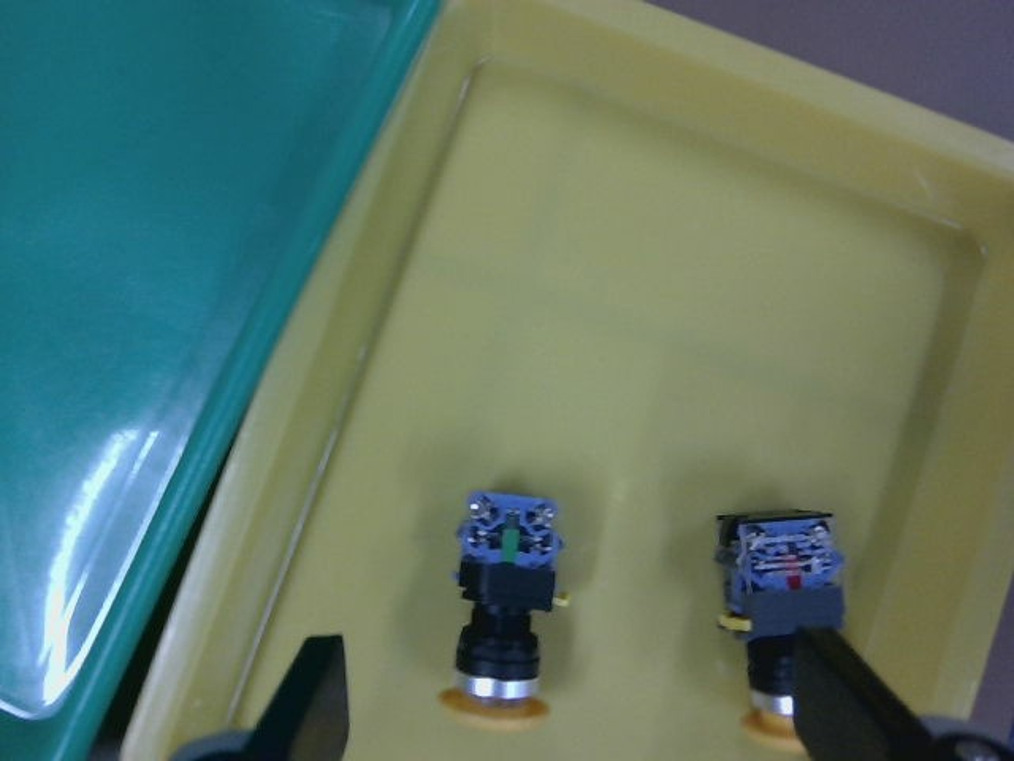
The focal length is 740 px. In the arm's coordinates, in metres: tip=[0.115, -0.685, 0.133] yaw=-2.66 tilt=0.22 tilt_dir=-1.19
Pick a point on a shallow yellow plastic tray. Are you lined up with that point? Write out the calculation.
Shallow yellow plastic tray: at (656, 276)
Spot straight below the gripper: (542, 584)
Gap right in the picture ≈ 0.048 m
Gap up in the picture ≈ 0.109 m
Picture right, in the arm's axes = (cos(yaw), sin(yaw)) = (cos(-2.66), sin(-2.66)) = (-0.886, -0.463)
Picture up, in the arm's axes = (-sin(yaw), cos(yaw)) = (0.463, -0.886)
Move = gap right × picture right + gap up × picture up = 0.048 × (-0.886, -0.463) + 0.109 × (0.463, -0.886) = (0.008, -0.119) m
Goal = tip + move = (0.115, -0.685) + (0.008, -0.119) = (0.123, -0.804) m
Length of the move = √(0.008² + (-0.119)²) = 0.119 m
Lined up (within 0.02 m)? 0.119 ≥ 0.02, so no
